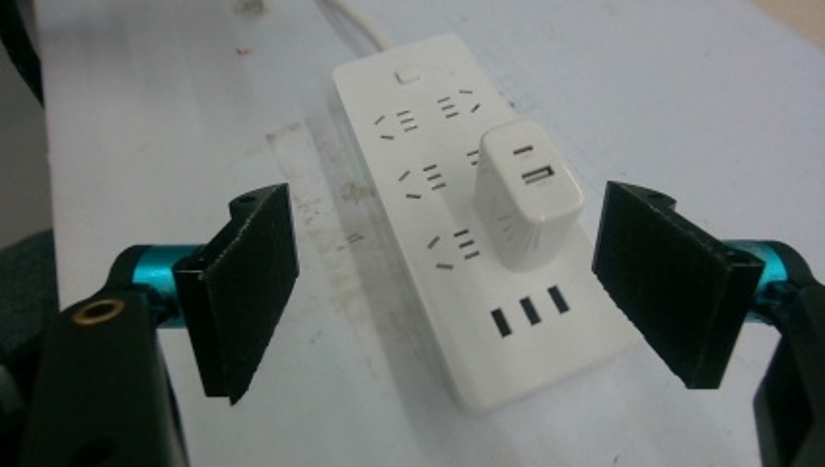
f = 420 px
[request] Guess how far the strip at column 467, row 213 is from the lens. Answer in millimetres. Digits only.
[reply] 210
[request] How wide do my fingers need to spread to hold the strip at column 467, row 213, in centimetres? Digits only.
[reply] 8.4
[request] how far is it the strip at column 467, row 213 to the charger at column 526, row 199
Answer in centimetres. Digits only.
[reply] 4.9
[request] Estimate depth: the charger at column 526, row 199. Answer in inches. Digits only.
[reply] 6.5
